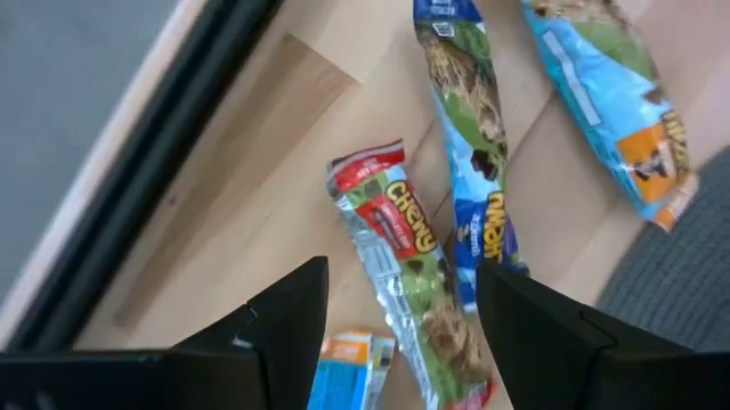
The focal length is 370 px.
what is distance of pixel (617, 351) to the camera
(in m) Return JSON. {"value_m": 0.056}
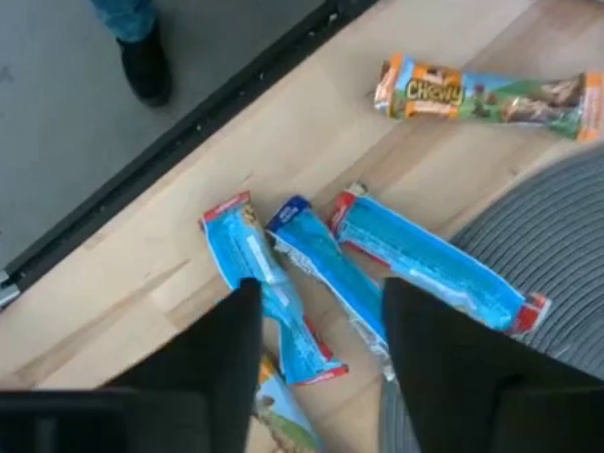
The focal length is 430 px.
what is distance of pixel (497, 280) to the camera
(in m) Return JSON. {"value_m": 0.247}
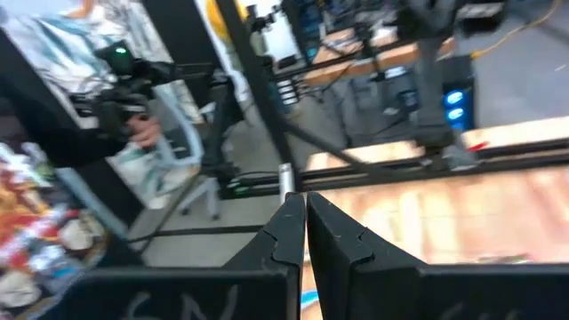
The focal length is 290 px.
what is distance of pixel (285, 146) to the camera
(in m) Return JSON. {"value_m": 0.760}
